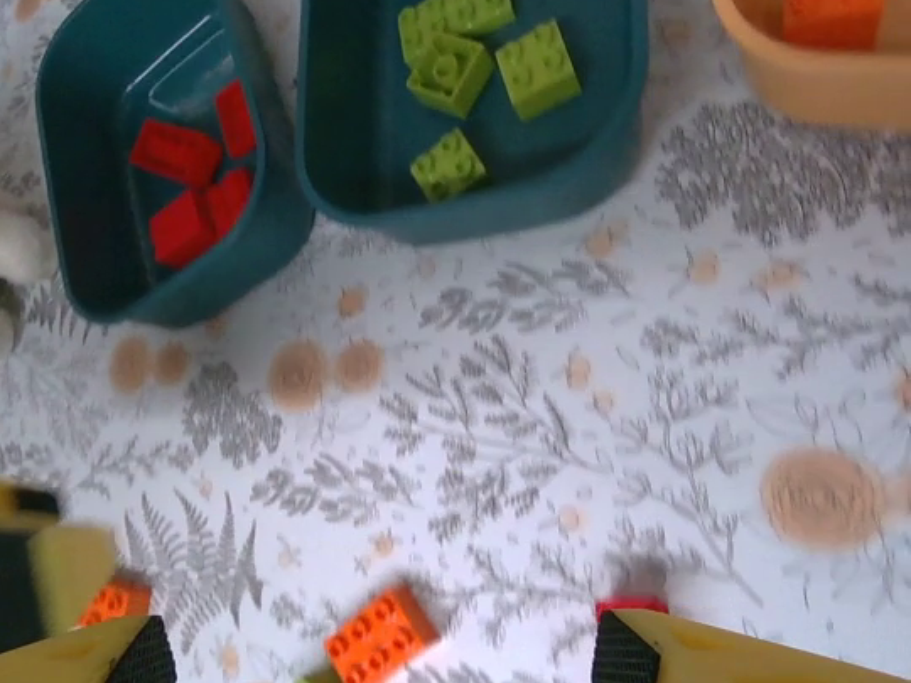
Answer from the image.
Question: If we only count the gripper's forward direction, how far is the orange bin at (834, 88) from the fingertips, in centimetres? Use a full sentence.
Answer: Depth-wise, along the approach, the orange bin at (834, 88) lies in front of the fingers by 18.5 cm.

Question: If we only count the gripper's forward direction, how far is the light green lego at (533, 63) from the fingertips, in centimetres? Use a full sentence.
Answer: Depth-wise, along the approach, the light green lego at (533, 63) lies in front of the fingers by 28.5 cm.

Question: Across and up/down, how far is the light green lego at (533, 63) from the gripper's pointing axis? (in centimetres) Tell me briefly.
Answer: The gripper should go 7.8 cm right and 8.2 cm up.

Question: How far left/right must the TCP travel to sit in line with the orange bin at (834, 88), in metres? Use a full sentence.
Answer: The TCP must translate sideways to align with the orange bin at (834, 88), by 0.163 m right.

